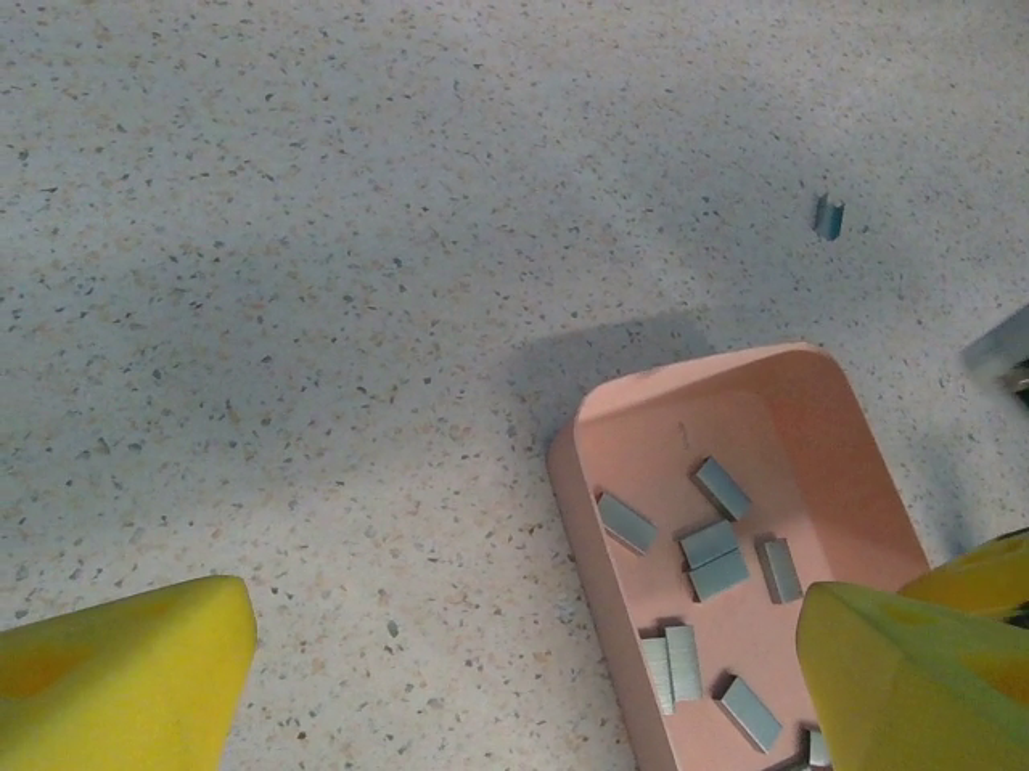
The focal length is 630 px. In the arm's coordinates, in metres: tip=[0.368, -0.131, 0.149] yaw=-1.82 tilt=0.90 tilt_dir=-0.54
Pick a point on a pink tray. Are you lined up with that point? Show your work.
Pink tray: pixel (774, 410)
Spot straight below the gripper: (388, 620)
Gap right in the picture ≈ 0.170 m
Gap up in the picture ≈ 0.095 m
Picture right, in the arm's axes = (cos(yaw), sin(yaw)) = (cos(-1.82), sin(-1.82)) = (-0.247, -0.969)
Picture up, in the arm's axes = (-sin(yaw), cos(yaw)) = (0.969, -0.247)
Move = gap right × picture right + gap up × picture up = 0.170 × (-0.247, -0.969) + 0.095 × (0.969, -0.247) = (0.050, -0.188) m
Target = tip + move = (0.368, -0.131) + (0.050, -0.188) = (0.418, -0.319) m
Distance to move = √(0.050² + (-0.188)²) = 0.195 m
Lined up (within 0.02 m)? 0.195 ≥ 0.02, so no
